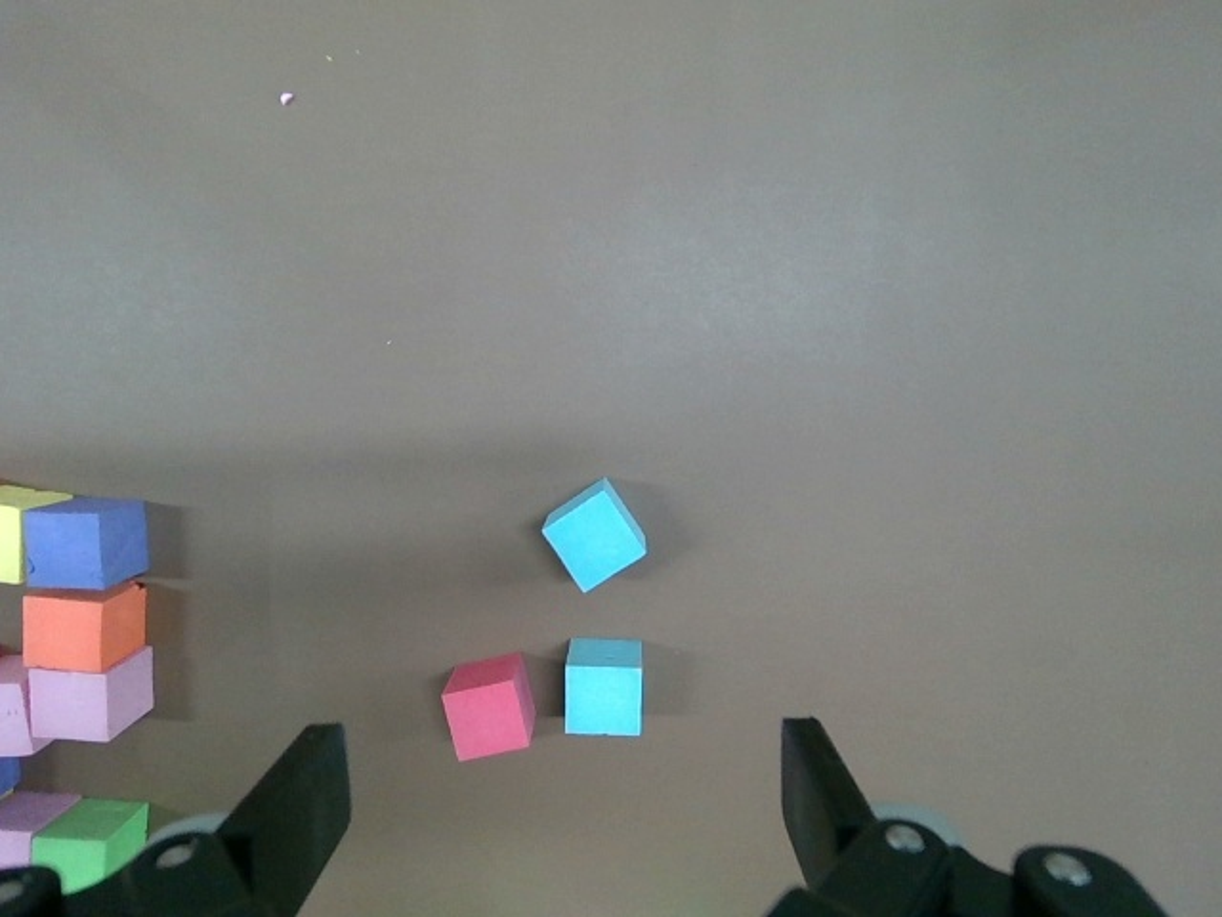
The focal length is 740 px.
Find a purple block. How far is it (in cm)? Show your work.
Position in the image: (73, 705)
Endpoints: (88, 673), (102, 741)
Size in pixels = sqrt((102 - 88)^2 + (741 - 673)^2) = 69 px
True size: about 5.8 cm
Distance = focal length * true size / size in pixels = 740 * 5.8 / 69 = 62.2 cm
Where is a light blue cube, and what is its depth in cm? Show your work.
Position in the image: (596, 535)
Endpoints: (571, 500), (618, 570)
Size in pixels = sqrt((618 - 571)^2 + (570 - 500)^2) = 84 px
True size: about 6.5 cm
Distance = focal length * true size / size in pixels = 740 * 6.5 / 84 = 57.3 cm
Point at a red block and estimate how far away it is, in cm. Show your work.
Position in the image: (485, 698)
Endpoints: (479, 662), (498, 754)
Size in pixels = sqrt((498 - 479)^2 + (754 - 662)^2) = 94 px
True size: about 7.5 cm
Distance = focal length * true size / size in pixels = 740 * 7.5 / 94 = 59.0 cm
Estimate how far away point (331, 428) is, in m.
0.62
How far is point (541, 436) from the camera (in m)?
0.62
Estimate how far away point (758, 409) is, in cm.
61.3
